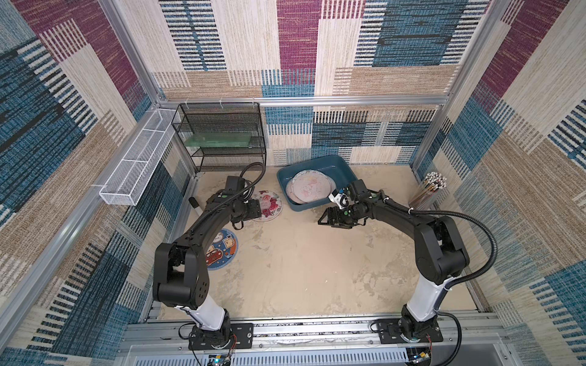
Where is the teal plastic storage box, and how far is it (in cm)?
(344, 176), 117.2 cm
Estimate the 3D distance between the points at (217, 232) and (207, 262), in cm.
40.4
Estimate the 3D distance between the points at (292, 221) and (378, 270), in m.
0.40
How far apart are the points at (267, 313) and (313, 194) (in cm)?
52.2
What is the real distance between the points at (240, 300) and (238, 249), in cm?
19.8
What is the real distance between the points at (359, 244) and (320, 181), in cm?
34.1
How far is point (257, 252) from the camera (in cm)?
94.7
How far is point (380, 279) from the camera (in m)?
0.87
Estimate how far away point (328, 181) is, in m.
1.13
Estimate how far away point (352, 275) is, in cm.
87.9
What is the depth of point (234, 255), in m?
0.94
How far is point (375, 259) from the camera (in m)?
0.92
